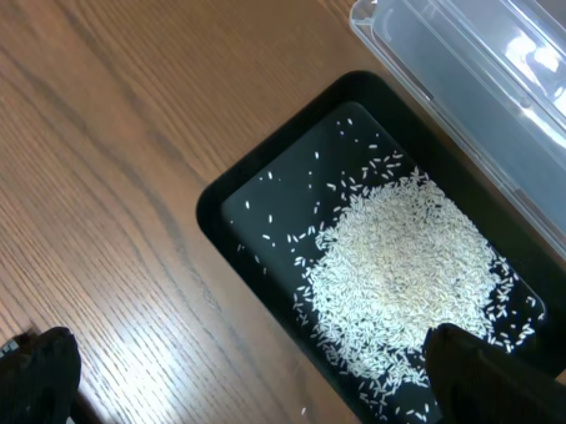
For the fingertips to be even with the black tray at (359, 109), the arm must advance 28.7 centimeters.
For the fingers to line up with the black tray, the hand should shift 9.7 centimeters to the right.
